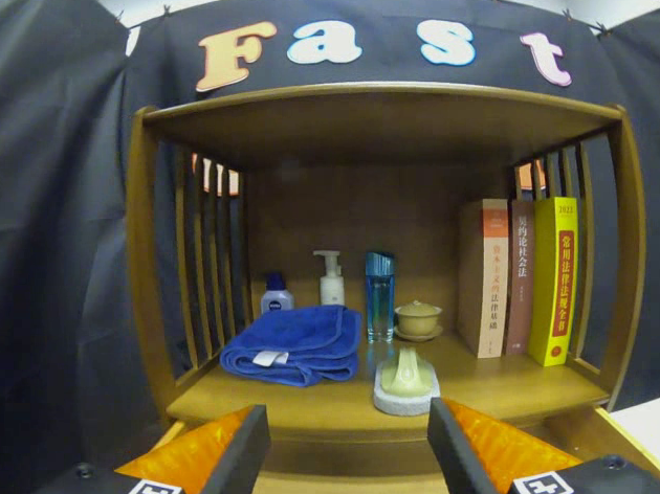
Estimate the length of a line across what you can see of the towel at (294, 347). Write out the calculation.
Actual size ≈ 19.2 cm
Edges: (221, 353), (357, 342)
Size in pixels = √((357 - 221)² + (353 - 342)²) = 136 px
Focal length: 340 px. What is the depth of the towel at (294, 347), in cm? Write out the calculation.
Depth = focal length · actual size / size in pixels = 340 · 19.2 / 136 = 48.0 cm
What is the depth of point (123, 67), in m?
0.836
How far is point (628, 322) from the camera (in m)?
0.280
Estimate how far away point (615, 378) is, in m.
0.292
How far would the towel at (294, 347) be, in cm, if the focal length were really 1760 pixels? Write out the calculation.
Depth = focal length · actual size / size in pixels = 1760 · 19.2 / 136 = 248.5 cm
